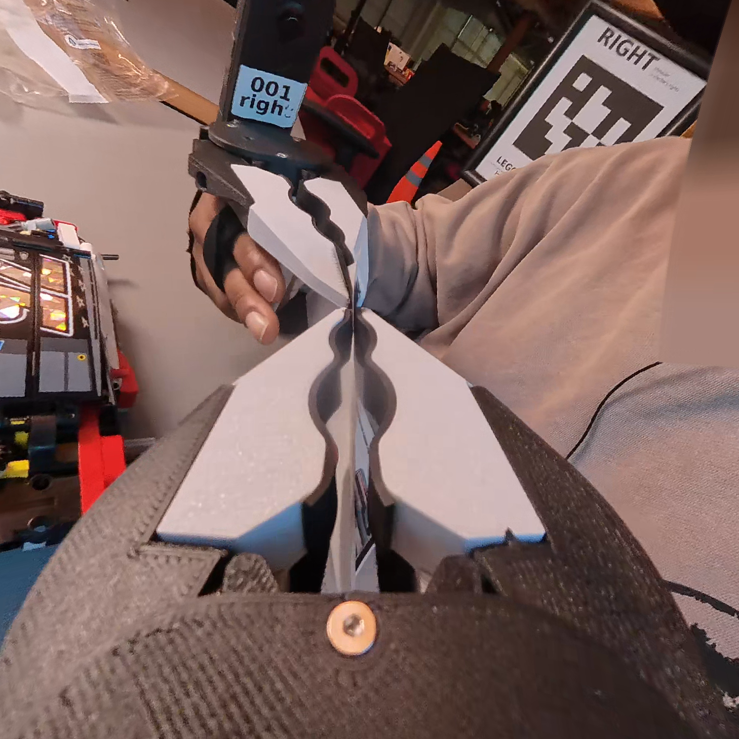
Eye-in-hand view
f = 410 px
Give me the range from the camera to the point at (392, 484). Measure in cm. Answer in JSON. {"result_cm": 7.4}
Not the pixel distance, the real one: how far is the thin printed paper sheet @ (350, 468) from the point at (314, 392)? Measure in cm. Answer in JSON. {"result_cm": 13.6}
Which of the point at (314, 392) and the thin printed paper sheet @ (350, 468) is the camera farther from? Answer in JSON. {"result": "thin printed paper sheet @ (350, 468)"}
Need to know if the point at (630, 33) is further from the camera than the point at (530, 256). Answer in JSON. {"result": true}
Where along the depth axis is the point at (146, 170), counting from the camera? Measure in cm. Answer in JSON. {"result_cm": 41.6}
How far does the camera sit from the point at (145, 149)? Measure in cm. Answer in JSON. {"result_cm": 44.4}
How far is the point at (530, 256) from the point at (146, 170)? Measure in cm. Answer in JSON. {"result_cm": 39.7}
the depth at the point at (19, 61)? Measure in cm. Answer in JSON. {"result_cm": 37.1}
